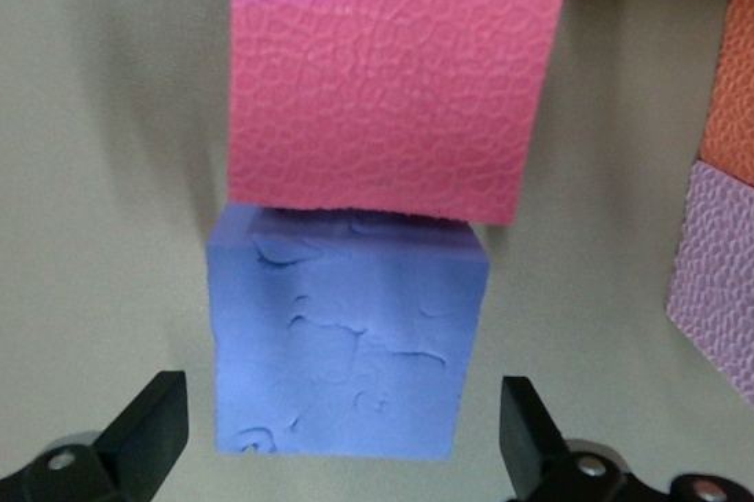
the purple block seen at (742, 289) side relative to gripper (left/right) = right
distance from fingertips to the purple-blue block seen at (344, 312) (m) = 0.063
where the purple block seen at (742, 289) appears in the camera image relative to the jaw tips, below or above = above
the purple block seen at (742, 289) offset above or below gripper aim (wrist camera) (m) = up 0.039
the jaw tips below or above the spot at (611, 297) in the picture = below
